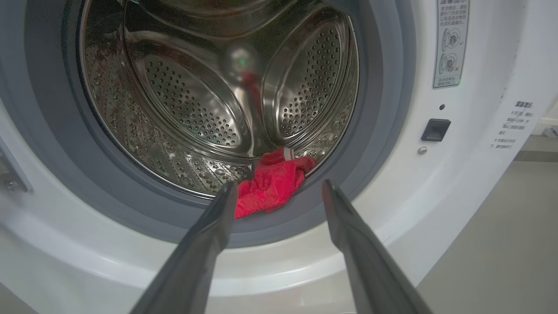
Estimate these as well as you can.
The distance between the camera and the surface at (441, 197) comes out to 0.205 m.
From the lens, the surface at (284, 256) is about 0.279 m away.
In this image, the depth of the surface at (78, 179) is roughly 0.212 m.
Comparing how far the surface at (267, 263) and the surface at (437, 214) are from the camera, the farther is the surface at (267, 263).
